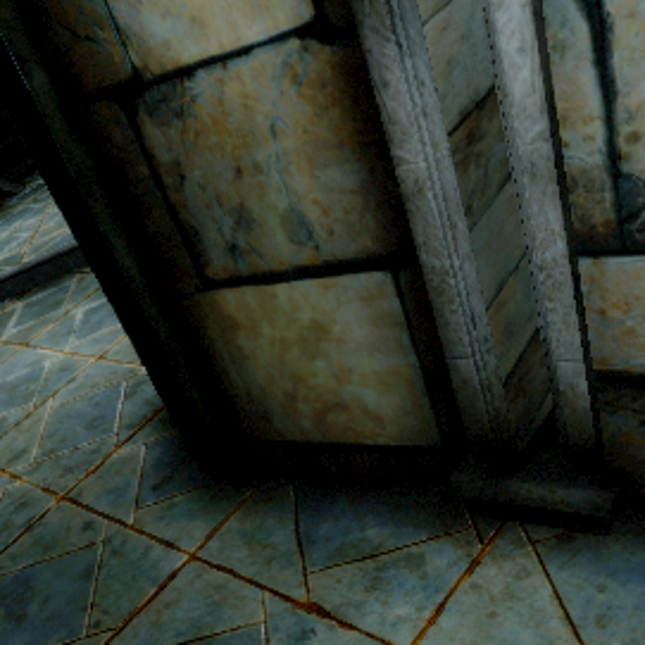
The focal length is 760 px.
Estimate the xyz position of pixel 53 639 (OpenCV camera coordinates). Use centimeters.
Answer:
(-95, 112, 245)

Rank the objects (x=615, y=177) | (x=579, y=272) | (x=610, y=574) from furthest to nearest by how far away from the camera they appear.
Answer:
1. (x=610, y=574)
2. (x=579, y=272)
3. (x=615, y=177)

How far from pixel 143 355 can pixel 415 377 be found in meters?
1.03

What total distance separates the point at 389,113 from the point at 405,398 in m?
0.87

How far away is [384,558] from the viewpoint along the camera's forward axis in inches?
92.2

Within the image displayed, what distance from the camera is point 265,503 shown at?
276 cm

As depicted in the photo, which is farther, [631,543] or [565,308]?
[631,543]

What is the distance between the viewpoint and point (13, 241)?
7.66m

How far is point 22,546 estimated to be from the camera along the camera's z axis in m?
3.01

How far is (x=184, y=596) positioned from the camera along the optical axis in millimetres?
2449

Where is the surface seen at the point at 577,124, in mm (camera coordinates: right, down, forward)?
(498, -373, 1761)

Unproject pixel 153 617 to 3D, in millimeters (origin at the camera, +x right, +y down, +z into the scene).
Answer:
(-572, 1003, 2400)

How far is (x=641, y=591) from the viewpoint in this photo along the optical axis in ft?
6.52

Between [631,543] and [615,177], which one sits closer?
[615,177]

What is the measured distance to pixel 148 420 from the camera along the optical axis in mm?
3592

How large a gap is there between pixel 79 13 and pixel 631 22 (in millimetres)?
1317

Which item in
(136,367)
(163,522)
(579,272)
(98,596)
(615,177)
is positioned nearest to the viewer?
(615,177)

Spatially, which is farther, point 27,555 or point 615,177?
point 27,555

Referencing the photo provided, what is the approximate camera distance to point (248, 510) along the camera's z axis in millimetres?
2753

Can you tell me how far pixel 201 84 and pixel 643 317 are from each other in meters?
1.22

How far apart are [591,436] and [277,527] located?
108 centimetres

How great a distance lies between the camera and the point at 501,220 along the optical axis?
7.18ft

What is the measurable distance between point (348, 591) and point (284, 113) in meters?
1.36
